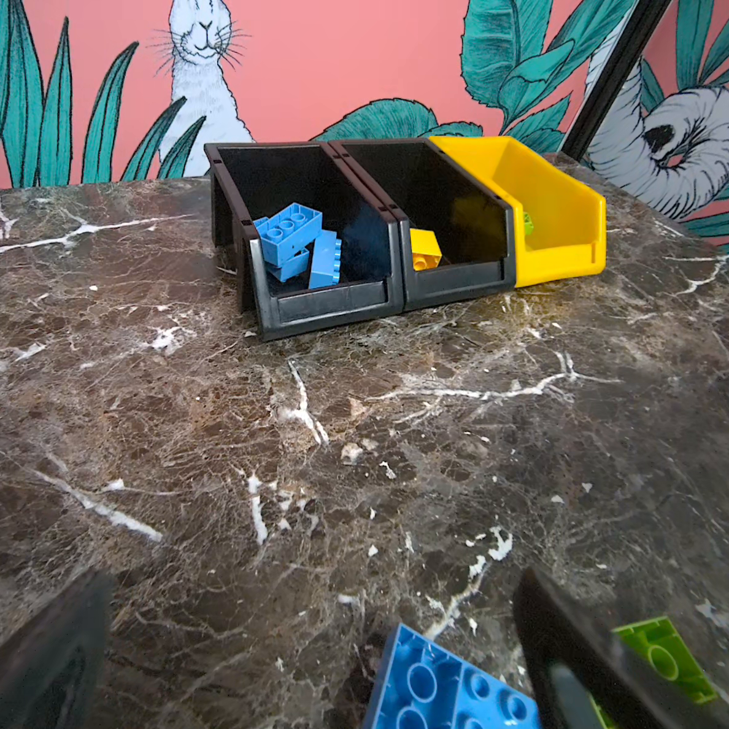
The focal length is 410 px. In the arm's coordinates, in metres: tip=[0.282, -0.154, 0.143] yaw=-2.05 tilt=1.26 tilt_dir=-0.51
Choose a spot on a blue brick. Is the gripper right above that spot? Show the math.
Blue brick: pixel (437, 689)
Going straight down, the gripper lands at: (268, 699)
Gap right in the image ≈ 0.072 m
Gap up in the image ≈ 0.002 m
Image right, in the arm's axes = (cos(yaw), sin(yaw)) = (cos(-2.05), sin(-2.05)) = (-0.461, -0.887)
Image up, in the arm's axes = (-sin(yaw), cos(yaw)) = (0.887, -0.461)
Move = gap right × image right + gap up × image up = 0.072 × (-0.461, -0.887) + 0.002 × (0.887, -0.461) = (-0.031, -0.065) m
New position = tip + move = (0.282, -0.154) + (-0.031, -0.065) = (0.251, -0.219) m
Length of the move = √((-0.031)² + (-0.065)²) = 0.072 m
Lined up (within 0.02 m)? 0.072 ≥ 0.02, so no
